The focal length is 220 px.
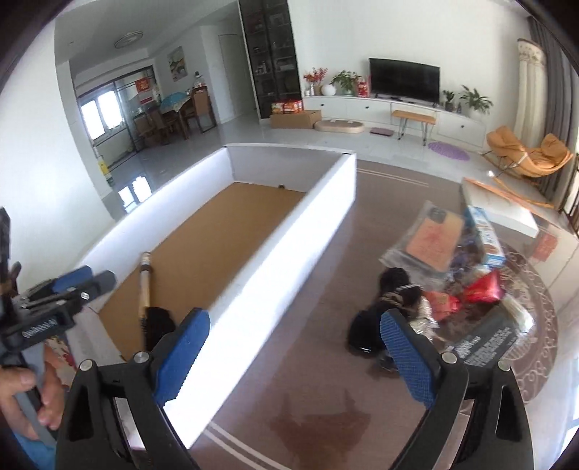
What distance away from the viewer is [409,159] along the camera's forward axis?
5.559 feet

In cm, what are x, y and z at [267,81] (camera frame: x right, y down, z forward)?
(-36.3, -247.6, 264.2)

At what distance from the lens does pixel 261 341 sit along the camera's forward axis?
0.747 ft

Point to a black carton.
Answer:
(481, 340)

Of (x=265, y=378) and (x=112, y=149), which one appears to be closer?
(x=265, y=378)

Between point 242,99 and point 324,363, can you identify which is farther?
point 242,99

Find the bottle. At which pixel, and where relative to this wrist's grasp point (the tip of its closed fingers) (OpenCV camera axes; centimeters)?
(145, 285), offset (-23.5, 2.5, 16.8)

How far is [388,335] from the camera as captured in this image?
0.329 feet

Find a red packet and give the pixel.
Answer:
[483,287]

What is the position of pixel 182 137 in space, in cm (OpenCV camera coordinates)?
(-214.5, -213.7, 359.6)

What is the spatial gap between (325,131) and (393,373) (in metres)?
2.707

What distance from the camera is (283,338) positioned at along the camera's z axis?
23.8 cm

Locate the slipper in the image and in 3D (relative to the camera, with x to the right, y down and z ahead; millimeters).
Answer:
(159, 321), at (-175, 98, 243)

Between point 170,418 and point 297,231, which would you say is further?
point 297,231

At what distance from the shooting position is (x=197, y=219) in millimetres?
420

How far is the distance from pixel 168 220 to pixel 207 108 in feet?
13.806

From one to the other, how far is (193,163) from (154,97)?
11.855ft

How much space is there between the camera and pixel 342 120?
8.207 ft

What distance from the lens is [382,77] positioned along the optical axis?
6.443ft

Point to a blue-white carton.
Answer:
(485, 235)

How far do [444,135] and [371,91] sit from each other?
1049mm

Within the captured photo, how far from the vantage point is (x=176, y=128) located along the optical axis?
3479 millimetres
